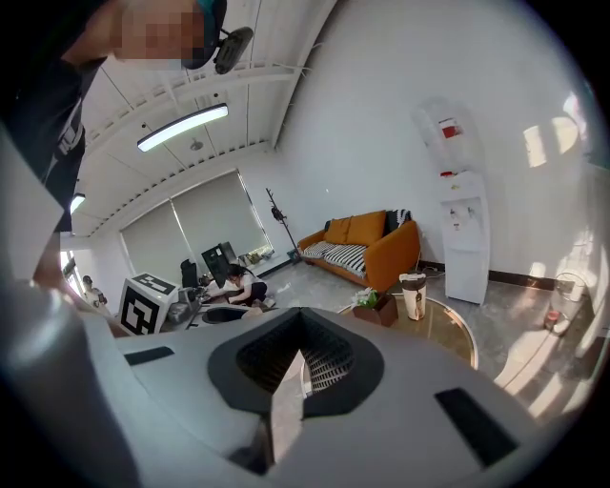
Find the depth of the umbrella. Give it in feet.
Not in the image.
Locate a lidded cup with one point.
413,296
